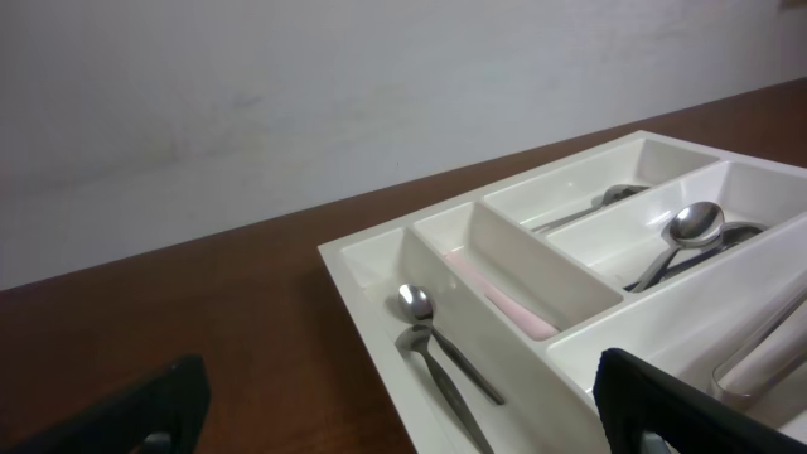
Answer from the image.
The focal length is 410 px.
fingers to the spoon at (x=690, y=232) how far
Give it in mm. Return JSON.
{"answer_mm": 389}

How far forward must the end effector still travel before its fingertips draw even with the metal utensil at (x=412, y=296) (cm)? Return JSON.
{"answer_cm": 22.9}

